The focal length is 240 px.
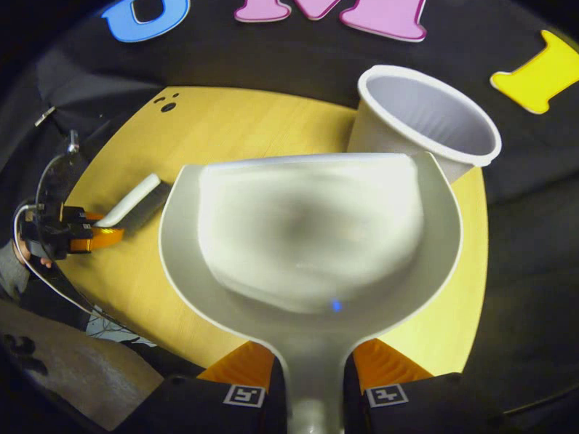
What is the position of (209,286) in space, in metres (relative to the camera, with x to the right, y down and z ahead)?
(-0.057, 0.054, 0.150)

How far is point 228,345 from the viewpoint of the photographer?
0.355 metres

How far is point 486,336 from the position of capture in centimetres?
36.5

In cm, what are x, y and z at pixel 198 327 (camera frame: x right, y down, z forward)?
(-17.9, 23.2, 37.0)

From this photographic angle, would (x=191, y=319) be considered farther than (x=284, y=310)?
Yes

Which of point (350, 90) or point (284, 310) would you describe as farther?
point (350, 90)

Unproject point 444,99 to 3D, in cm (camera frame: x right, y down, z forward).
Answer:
(27.7, -25.6, 30.6)

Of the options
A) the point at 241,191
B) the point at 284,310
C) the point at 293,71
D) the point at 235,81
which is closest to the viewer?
the point at 284,310

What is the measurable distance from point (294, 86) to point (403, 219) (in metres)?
0.586

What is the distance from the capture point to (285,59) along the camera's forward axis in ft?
1.455

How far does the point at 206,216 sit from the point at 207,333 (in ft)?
1.039

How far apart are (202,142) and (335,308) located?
561 millimetres

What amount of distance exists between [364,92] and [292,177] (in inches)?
7.40

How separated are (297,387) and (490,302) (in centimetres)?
63.8

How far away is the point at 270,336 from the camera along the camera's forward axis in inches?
4.57

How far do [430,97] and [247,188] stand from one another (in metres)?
0.401

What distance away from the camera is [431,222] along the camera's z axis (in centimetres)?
14.7

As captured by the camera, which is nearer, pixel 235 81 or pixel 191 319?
pixel 191 319

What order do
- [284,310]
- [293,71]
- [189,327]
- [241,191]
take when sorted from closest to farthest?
[284,310], [241,191], [189,327], [293,71]

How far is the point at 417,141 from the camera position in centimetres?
21.4

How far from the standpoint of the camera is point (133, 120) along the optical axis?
0.627 meters

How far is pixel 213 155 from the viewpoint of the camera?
0.526 metres

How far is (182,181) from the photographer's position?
0.567ft
